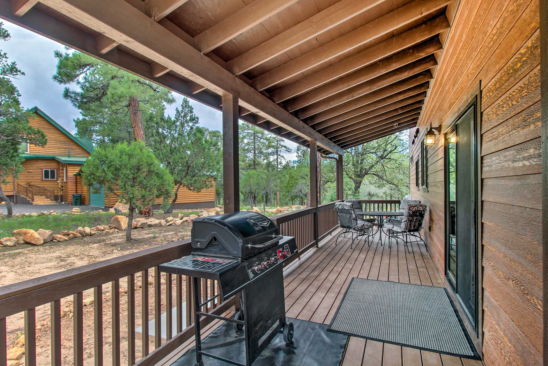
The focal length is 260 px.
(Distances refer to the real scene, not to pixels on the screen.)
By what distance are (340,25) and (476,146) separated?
5.25 ft

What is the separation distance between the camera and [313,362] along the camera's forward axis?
6.19ft

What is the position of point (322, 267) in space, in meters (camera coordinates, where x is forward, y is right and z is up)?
(4.22, 0.77, -1.37)

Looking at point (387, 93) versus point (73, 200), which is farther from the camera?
point (73, 200)

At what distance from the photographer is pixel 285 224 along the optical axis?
3.96m

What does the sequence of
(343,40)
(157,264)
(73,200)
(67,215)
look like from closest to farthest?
(157,264), (343,40), (67,215), (73,200)

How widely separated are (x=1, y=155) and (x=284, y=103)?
682 cm

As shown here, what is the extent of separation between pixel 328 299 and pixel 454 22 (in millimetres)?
3207

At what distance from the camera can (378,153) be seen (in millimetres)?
15702

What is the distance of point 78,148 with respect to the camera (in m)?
10.9

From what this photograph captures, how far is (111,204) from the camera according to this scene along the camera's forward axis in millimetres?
9986

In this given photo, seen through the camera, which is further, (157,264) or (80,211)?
(80,211)

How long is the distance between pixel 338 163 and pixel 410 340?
6429 millimetres

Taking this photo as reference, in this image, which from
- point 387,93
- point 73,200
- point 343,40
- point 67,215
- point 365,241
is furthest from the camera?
point 73,200

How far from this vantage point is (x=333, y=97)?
14.3ft

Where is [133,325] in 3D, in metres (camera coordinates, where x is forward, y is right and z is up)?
(1.65, -0.94, -0.95)

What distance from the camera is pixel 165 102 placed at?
1079cm

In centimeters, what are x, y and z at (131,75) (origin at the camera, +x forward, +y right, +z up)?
(851, -479, 358)

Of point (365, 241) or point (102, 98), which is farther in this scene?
point (102, 98)

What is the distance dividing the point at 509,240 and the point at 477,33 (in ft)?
5.34

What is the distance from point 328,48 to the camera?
9.03ft

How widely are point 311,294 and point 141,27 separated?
308 cm

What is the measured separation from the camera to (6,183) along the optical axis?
6.64 meters
